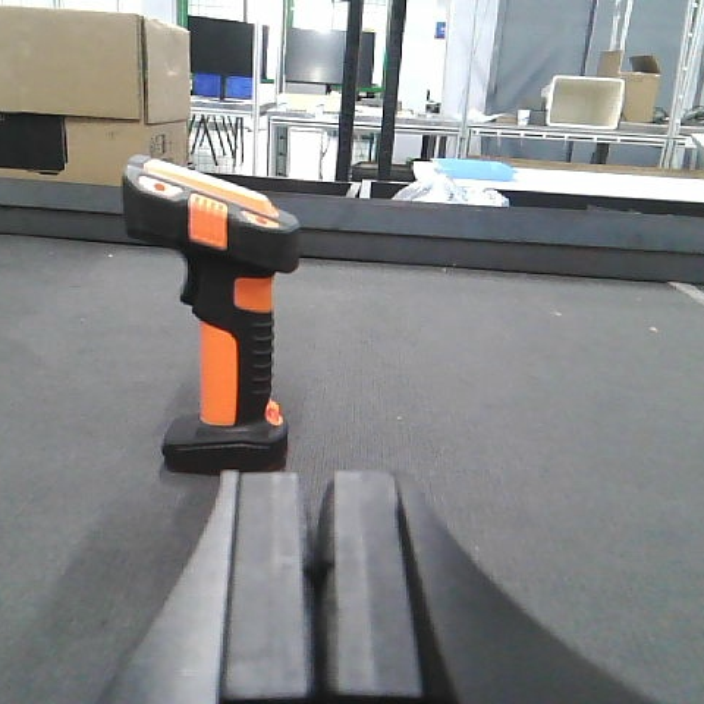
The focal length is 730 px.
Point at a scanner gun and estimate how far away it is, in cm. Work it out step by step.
Location: (220, 324)
Edges: (210, 176), (210, 470)
Size in the image = 470 - 176 = 294 px
True size ≈ 17.6 cm
Depth = focal length × true size / size in the image = 730 × 17.6 / 294 = 43.7 cm
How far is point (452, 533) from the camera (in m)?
0.405
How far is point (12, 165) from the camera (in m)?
1.002
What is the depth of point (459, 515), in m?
0.420
